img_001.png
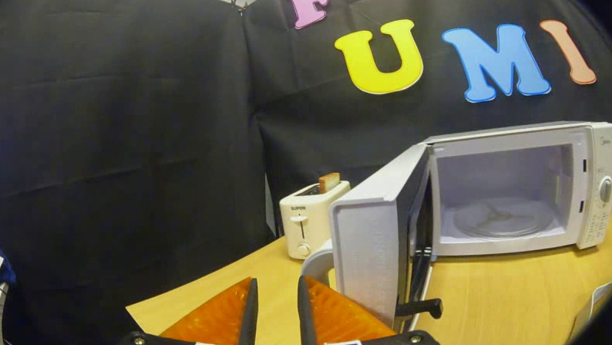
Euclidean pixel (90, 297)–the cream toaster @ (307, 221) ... 77.9 cm
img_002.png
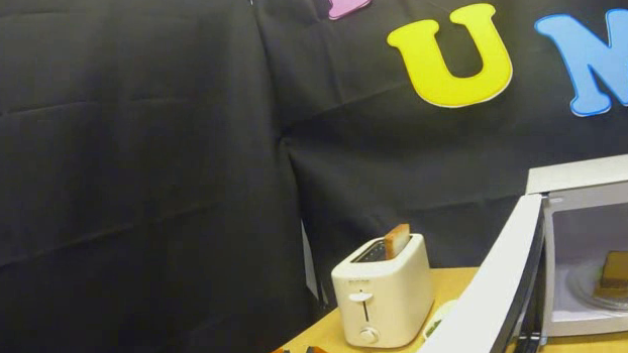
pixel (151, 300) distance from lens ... 69.3 cm
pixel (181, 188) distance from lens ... 82.8 cm
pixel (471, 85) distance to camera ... 75.1 cm
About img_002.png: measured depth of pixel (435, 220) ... 84.0 cm
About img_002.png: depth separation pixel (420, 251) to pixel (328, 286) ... 53.2 cm
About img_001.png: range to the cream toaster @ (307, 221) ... 53.3 cm
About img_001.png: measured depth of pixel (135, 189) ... 69.4 cm
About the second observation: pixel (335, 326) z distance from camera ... 58.5 cm
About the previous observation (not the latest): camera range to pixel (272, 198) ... 117.6 cm
